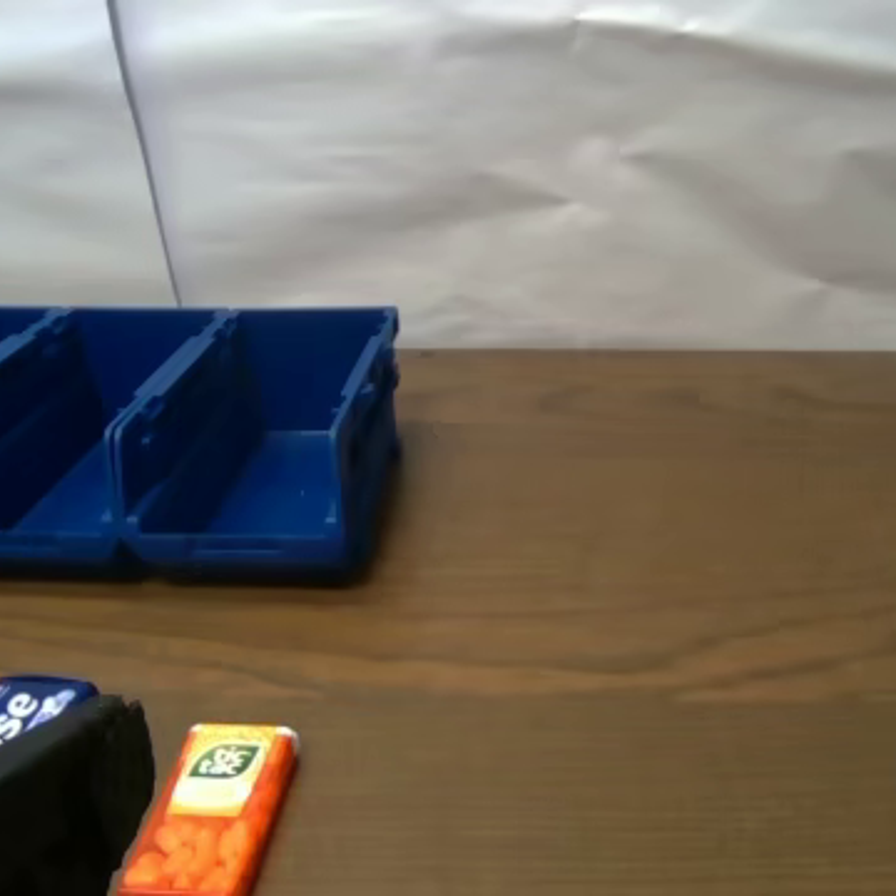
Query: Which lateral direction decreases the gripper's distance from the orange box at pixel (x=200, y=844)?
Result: left
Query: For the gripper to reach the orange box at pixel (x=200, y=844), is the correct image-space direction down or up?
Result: down
